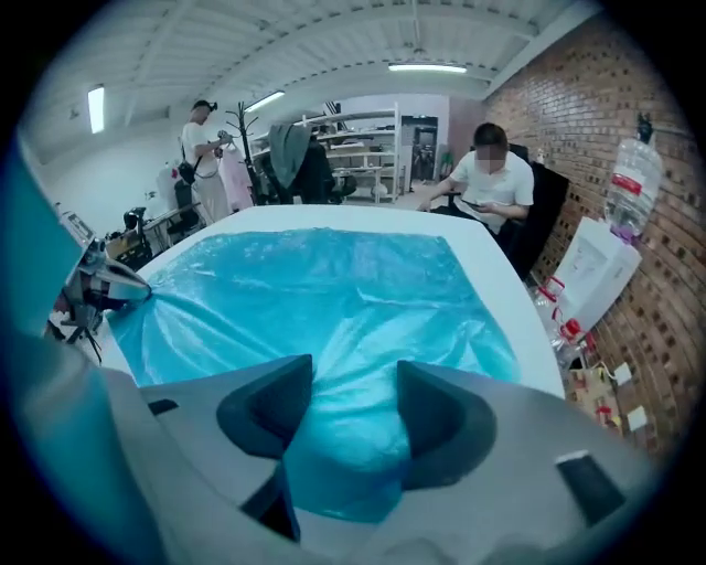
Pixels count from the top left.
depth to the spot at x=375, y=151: 2.84 metres
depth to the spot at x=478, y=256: 0.22 metres
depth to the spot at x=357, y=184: 3.36 metres
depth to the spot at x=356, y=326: 0.13 metres
